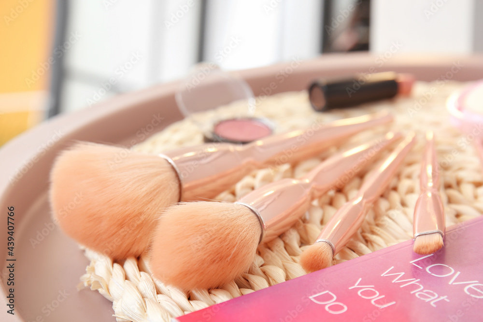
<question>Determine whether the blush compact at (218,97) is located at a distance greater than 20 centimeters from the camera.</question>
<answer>Yes</answer>
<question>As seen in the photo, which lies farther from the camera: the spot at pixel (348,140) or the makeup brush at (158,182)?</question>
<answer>The spot at pixel (348,140)</answer>
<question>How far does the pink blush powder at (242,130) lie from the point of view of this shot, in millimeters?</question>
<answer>388 millimeters</answer>
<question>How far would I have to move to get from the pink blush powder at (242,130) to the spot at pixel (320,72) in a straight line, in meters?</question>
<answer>0.129 meters</answer>
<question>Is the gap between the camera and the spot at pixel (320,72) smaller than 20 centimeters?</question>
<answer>No</answer>
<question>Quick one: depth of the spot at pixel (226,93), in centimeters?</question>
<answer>42.3 centimeters</answer>
